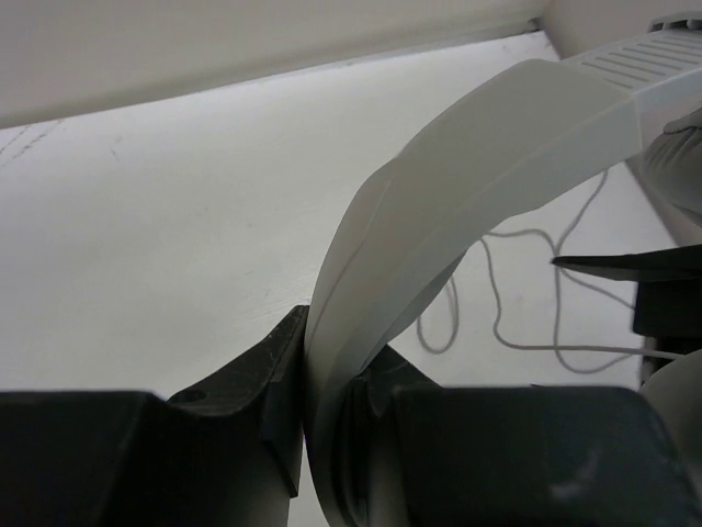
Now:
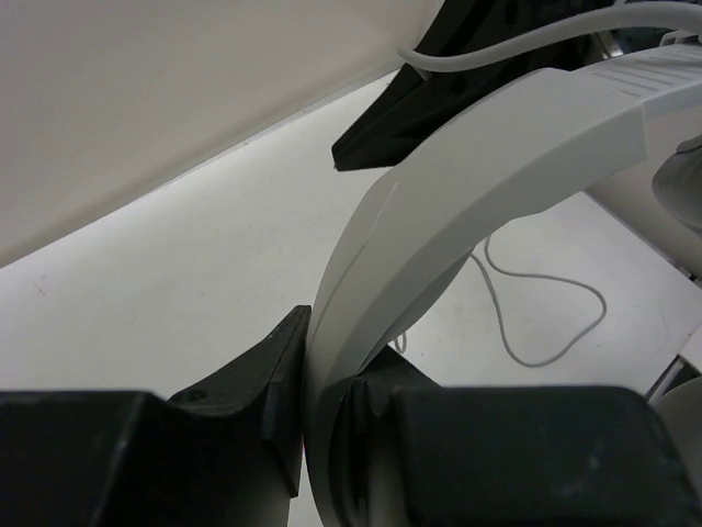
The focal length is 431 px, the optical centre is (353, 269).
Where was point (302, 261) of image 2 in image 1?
hidden
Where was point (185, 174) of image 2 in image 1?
[284, 76]
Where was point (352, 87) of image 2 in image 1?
[468, 39]
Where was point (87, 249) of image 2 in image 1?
[170, 124]
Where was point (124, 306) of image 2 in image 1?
[198, 195]
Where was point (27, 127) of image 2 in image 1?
out of view
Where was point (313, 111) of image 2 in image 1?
[424, 52]
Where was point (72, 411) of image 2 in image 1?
on the gripper
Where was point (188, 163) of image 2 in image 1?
[289, 65]
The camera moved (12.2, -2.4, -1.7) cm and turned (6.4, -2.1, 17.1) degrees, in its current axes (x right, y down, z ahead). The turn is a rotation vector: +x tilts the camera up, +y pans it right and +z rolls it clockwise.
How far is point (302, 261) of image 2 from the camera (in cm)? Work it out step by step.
In image 1: hidden, so can't triangulate
Depth by eye: about 64.5 cm
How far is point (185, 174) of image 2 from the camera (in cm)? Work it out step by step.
In image 1: (284, 76)
Lens distortion: small
With the camera's turn undone = (284, 76) rotated by (-6.4, 2.1, -17.1) degrees = (258, 156)
Disparity in x = 258 - 185 = 73 px
Pixels from centre = 258 - 353 = -95 px
Depth = (focal length * move right - pixels from centre * move ahead) / disparity = (431 * 12.2 - (-95) * (-1.7)) / 73 = (5258.2 - 161.5) / 73 = 5096.7 / 73 = 69.8 cm
